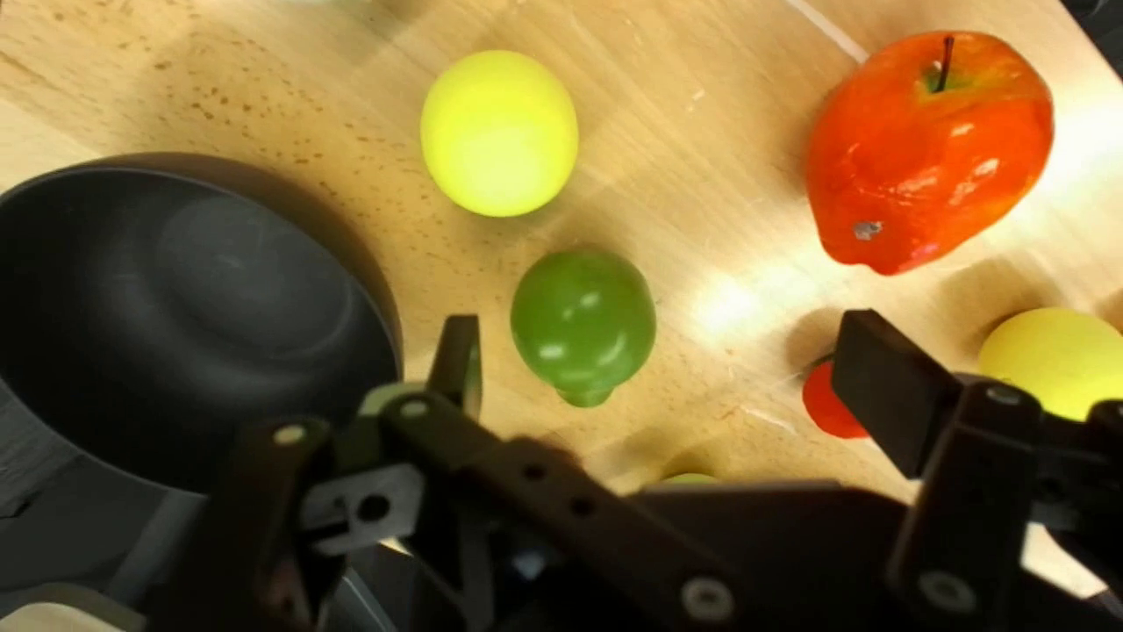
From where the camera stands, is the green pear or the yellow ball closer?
the yellow ball
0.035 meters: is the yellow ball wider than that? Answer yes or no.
yes
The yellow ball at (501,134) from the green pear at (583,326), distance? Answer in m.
roughly 0.084 meters
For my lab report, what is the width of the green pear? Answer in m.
roughly 0.062 meters
